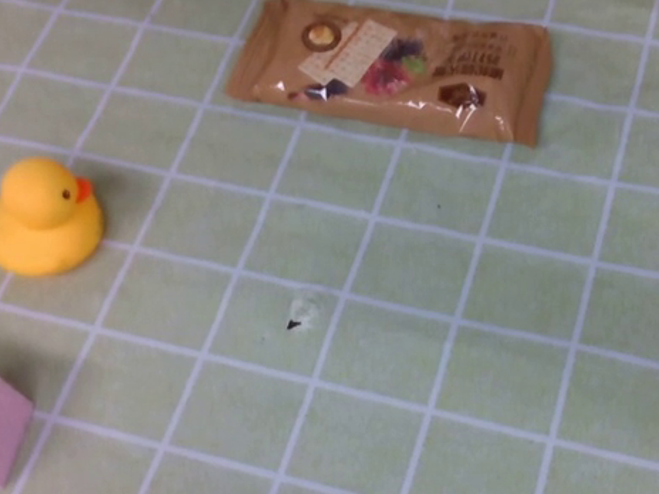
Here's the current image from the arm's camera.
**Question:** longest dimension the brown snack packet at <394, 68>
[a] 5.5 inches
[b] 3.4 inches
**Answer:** a

